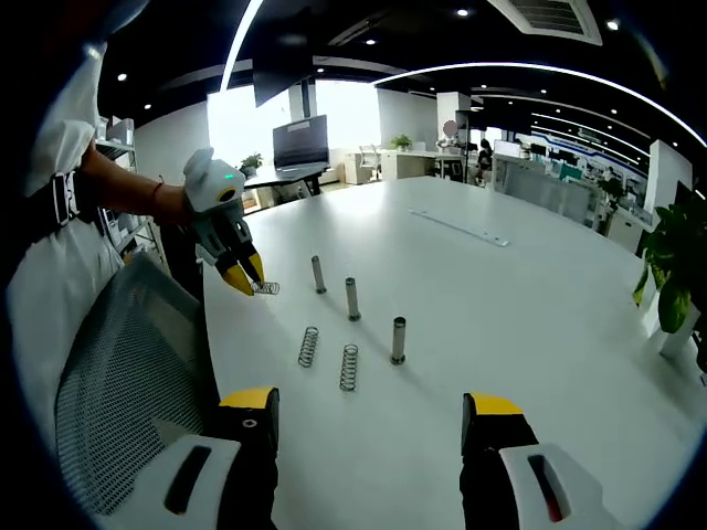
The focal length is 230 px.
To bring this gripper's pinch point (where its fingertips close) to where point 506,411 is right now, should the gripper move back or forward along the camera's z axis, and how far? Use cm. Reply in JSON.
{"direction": "back", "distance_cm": 5.0}

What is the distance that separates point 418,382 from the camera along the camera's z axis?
0.720ft

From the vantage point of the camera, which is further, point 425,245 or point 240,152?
point 240,152

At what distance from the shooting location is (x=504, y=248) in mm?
451

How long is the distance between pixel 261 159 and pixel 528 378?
11.943 ft

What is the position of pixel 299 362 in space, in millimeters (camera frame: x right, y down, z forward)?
(-72, 90, 247)

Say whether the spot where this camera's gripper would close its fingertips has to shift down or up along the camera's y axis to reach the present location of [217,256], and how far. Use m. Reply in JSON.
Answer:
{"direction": "up", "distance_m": 0.095}

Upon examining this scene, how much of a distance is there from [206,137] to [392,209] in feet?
13.49

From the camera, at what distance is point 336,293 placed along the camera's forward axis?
35.2 cm

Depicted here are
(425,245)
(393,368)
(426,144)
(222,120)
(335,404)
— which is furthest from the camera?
(426,144)

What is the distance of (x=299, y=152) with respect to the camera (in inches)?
37.00

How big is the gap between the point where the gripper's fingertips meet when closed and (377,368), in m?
0.12

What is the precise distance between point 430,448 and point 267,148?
4602 mm

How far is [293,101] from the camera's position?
326.0 centimetres

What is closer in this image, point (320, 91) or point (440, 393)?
point (440, 393)

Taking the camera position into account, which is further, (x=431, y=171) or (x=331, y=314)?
(x=431, y=171)

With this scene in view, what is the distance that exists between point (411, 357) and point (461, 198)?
76.6cm

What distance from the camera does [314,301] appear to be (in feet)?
1.11

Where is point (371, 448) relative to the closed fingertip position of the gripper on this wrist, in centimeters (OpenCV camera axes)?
(0.3, 8.1, 4.0)

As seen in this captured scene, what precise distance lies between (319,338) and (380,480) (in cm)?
18.0

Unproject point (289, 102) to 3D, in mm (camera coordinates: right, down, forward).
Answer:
(-1369, -3365, 3238)

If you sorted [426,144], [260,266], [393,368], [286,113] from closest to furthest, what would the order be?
1. [393,368]
2. [260,266]
3. [286,113]
4. [426,144]

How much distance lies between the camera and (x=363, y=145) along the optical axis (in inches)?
169.53

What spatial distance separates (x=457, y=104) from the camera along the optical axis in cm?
412.5

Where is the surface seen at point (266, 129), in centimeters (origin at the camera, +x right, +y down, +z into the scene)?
(-174.6, -276.7, 330.2)

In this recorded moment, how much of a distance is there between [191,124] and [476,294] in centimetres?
462.2

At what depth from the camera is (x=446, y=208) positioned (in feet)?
2.26
